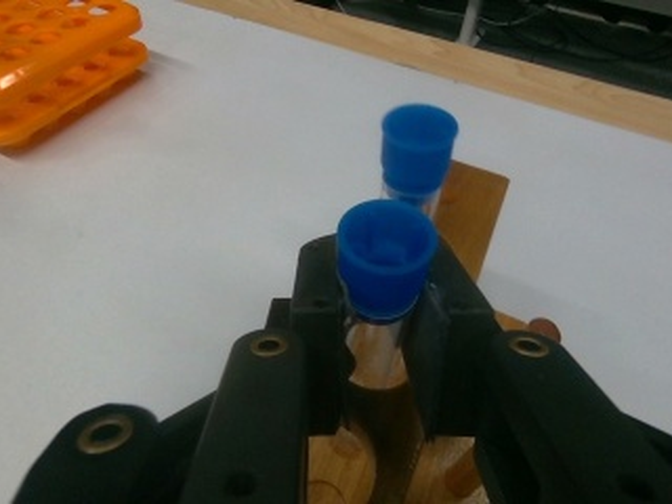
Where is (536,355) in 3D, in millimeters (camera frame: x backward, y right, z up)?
(-69, 30, -16)

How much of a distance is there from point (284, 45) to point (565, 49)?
165.8 centimetres

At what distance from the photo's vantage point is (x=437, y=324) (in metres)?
0.077

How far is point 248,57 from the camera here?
0.352 meters

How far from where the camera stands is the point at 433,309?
7.9 centimetres

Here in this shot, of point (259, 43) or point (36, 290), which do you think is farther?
point (259, 43)

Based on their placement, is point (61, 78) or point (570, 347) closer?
point (570, 347)

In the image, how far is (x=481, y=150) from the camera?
0.292m

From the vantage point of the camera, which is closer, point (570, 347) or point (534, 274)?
point (570, 347)

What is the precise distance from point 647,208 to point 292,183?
204mm

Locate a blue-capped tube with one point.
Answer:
[383, 261]

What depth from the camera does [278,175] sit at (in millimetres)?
269

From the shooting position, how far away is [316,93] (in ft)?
1.063

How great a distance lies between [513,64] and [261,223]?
290 mm

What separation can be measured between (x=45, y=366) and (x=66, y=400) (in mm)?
20

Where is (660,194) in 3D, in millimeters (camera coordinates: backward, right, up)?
(-271, 191, 34)

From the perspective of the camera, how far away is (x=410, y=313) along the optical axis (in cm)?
8.7

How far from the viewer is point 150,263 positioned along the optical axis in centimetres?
22.5
